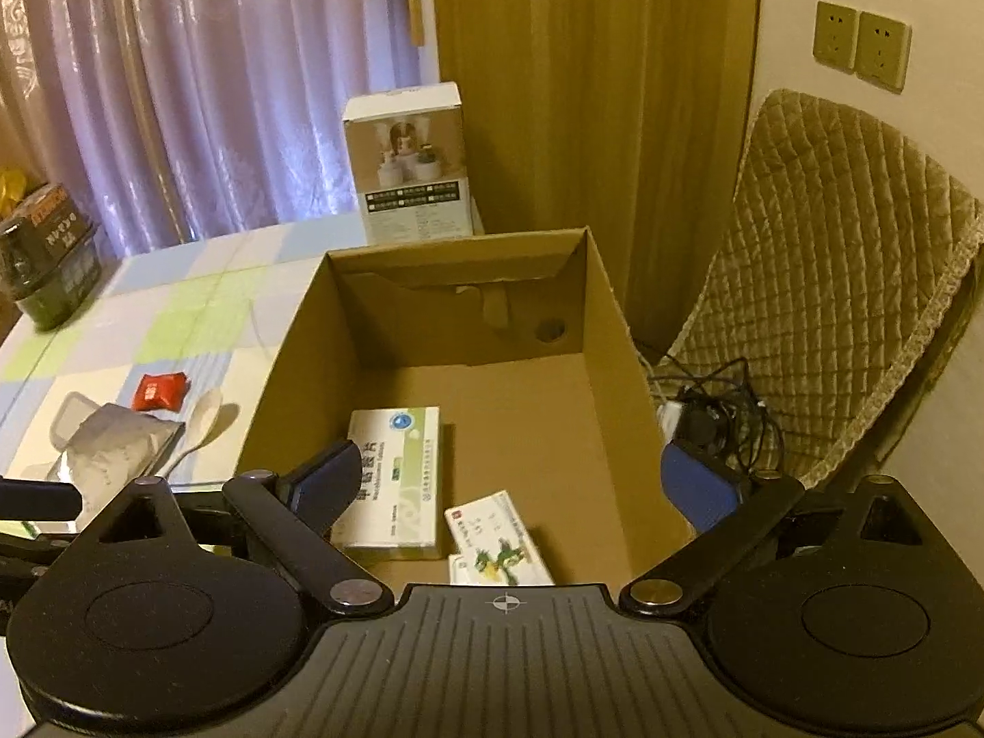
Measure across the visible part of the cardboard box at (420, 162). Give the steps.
Physical size ~ 12.9 cm
Opposite edges: (351, 170), (464, 158)
Size in pixels = sqrt((464 - 351)**2 + (170 - 158)**2) = 114 px
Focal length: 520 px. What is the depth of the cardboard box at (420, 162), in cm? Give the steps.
Distance from the camera = focal length * physical size / size in pixels = 520 * 12.9 / 114 = 58.8 cm
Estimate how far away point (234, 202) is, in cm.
146.9
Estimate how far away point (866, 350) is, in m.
0.490
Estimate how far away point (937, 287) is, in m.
0.377
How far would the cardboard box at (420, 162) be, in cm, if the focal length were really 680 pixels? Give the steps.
Distance from the camera = focal length * physical size / size in pixels = 680 * 12.9 / 114 = 76.9 cm
